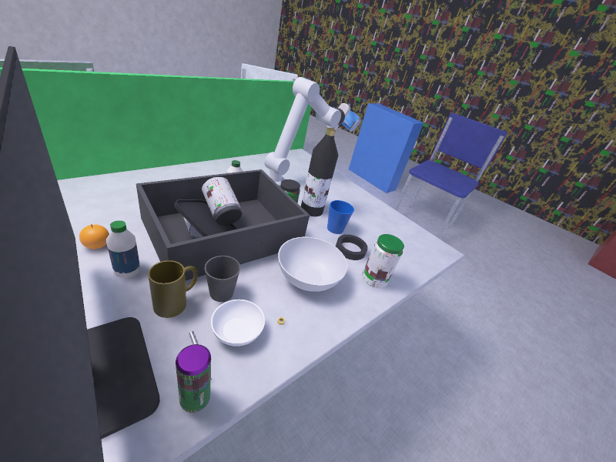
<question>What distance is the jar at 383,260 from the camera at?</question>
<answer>82.6 cm from the camera.</answer>
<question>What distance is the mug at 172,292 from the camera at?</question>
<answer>64.2 cm from the camera.</answer>
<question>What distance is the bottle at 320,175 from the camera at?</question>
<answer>103.0 cm from the camera.</answer>
